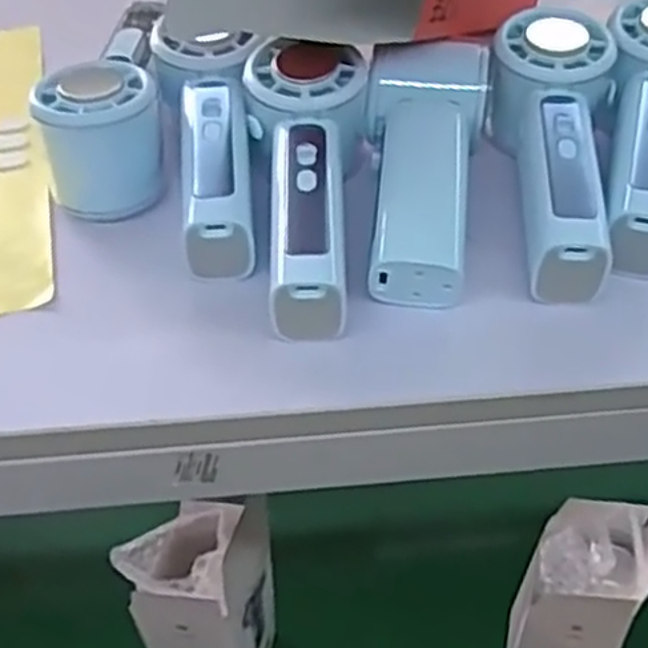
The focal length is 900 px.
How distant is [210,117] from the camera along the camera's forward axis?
0.417 meters

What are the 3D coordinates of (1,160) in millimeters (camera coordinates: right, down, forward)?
(-170, -87, 470)

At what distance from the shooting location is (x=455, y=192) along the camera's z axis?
0.404m

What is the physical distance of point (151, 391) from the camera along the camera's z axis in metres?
0.410

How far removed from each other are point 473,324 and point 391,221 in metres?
0.056

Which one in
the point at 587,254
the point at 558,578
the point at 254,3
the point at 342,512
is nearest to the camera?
the point at 587,254

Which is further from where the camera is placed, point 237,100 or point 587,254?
point 237,100

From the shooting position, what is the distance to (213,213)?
385mm

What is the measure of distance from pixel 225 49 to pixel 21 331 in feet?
0.546

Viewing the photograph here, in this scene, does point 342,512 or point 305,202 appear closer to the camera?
point 305,202

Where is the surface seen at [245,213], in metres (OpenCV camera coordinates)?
(-0.034, -0.048, 0.389)

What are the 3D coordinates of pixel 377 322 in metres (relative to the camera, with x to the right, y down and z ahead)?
(0.023, -0.001, 0.390)

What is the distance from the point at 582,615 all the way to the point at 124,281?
408mm

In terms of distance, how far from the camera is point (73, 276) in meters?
0.415

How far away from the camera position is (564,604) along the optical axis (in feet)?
2.040

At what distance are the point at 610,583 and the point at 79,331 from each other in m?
0.408

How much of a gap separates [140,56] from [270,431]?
21.5cm

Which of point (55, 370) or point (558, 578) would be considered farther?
point (558, 578)

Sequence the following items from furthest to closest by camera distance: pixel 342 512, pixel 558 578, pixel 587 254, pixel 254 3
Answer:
1. pixel 342 512
2. pixel 558 578
3. pixel 254 3
4. pixel 587 254

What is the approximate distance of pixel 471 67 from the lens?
43.5cm

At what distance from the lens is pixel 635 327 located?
39.8cm

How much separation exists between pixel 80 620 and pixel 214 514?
0.318 metres

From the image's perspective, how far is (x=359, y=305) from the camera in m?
0.393
